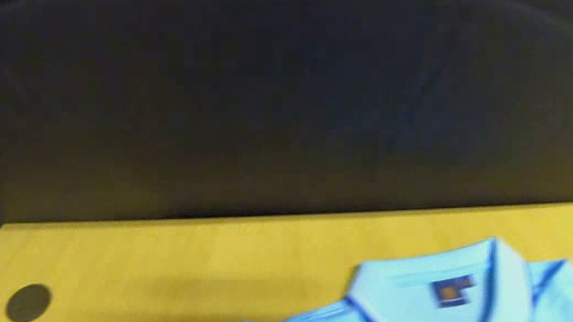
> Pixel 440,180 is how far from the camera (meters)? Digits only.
0.301
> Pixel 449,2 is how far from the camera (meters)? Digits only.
0.183
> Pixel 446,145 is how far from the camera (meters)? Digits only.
0.268
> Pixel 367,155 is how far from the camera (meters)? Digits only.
0.277
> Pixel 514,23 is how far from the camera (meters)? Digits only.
0.188
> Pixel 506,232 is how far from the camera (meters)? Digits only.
0.303
